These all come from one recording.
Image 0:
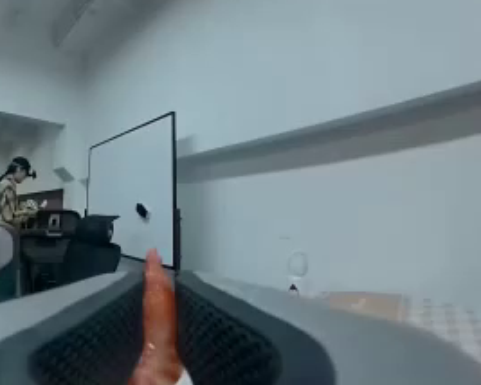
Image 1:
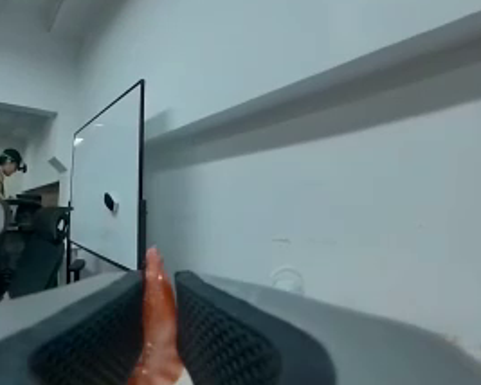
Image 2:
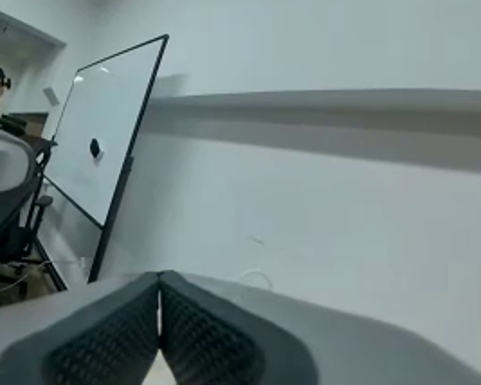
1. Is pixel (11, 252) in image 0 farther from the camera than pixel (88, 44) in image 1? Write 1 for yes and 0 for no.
0
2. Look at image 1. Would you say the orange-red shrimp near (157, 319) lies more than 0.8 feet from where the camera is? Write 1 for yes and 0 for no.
0
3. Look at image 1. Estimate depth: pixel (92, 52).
~7.3 feet.
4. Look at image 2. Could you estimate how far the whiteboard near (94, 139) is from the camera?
~3.9 feet.
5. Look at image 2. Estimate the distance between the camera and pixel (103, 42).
~6.4 feet.
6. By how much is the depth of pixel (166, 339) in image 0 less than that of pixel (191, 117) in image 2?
4.0 feet.
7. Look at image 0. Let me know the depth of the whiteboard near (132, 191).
~5.8 feet.
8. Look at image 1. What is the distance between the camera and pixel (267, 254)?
~3.6 feet.
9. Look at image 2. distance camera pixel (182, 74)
~3.9 feet.
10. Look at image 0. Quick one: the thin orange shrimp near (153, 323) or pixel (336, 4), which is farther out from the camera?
Pixel (336, 4).
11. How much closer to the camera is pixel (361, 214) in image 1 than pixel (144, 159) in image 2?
2.2 feet.
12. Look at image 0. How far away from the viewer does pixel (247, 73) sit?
~4.6 feet.
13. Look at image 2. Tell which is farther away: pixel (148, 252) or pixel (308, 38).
Pixel (148, 252).
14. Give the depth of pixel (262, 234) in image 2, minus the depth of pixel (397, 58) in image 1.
1.1 feet.
